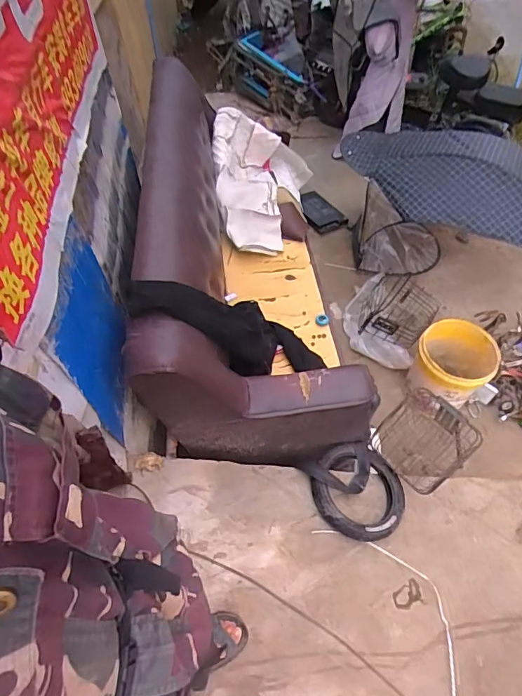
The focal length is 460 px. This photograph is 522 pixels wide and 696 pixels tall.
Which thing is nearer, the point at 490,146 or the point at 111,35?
the point at 490,146

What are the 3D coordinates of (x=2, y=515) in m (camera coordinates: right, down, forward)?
(-0.143, 0.092, 0.252)

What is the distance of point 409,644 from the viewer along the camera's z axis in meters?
1.38

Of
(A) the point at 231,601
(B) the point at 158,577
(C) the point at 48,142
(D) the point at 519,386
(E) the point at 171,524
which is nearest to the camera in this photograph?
(B) the point at 158,577

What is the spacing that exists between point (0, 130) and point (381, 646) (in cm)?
162.3

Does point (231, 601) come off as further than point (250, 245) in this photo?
No

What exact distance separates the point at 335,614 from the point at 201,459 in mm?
617

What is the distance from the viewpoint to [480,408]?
203.0 cm

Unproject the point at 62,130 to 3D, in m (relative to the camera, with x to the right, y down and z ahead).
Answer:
(-0.517, -0.567, 1.186)

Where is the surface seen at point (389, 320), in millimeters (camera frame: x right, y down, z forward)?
(603, -130, 2136)

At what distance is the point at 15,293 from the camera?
2.852 ft

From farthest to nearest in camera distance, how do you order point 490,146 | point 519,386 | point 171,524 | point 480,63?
1. point 480,63
2. point 519,386
3. point 490,146
4. point 171,524

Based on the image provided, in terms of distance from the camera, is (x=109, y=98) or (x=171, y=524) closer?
(x=171, y=524)

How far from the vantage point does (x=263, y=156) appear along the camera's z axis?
92.06 inches

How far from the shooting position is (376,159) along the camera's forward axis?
2046 millimetres

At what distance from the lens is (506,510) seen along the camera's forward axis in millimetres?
1717

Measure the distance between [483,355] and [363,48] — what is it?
153.7cm

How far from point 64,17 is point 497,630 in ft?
7.30

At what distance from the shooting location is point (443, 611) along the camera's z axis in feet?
4.79

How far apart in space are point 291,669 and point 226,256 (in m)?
1.57

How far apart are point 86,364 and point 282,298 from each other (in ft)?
3.19

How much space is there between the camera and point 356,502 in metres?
1.59

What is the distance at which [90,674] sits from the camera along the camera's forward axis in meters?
0.30
